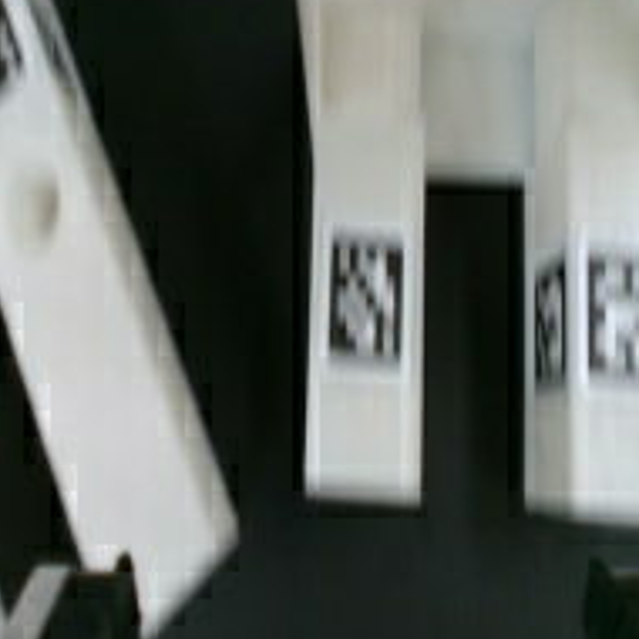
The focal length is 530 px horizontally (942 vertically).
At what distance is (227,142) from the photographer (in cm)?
18.0

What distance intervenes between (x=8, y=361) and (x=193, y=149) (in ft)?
0.236

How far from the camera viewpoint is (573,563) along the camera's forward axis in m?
0.163

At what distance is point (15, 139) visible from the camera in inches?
5.98

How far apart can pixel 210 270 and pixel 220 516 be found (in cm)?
4.8

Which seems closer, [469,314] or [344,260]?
[344,260]

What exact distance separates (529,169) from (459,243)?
0.087 ft

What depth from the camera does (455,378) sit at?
17.0 cm

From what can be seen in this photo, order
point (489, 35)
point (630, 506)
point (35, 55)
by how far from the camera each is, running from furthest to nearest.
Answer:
point (489, 35) → point (35, 55) → point (630, 506)

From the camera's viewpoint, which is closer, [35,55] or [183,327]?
[35,55]

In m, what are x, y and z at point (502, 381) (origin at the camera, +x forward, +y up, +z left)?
(0.169, -0.011, -0.058)

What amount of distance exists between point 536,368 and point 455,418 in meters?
0.026

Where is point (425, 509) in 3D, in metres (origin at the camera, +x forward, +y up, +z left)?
(0.166, -0.034, -0.033)

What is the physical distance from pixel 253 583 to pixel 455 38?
12.0 centimetres

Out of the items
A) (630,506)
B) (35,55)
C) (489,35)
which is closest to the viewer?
(630,506)

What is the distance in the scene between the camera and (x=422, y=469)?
16.7 cm

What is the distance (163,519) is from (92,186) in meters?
0.057

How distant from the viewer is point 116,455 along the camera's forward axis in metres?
0.142

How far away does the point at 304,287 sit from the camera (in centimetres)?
17.5

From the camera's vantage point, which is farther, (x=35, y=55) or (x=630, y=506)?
(x=35, y=55)

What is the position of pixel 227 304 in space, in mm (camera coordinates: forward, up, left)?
(175, 3, 30)

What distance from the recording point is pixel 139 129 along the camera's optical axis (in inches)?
7.16

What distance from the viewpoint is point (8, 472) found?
173 millimetres
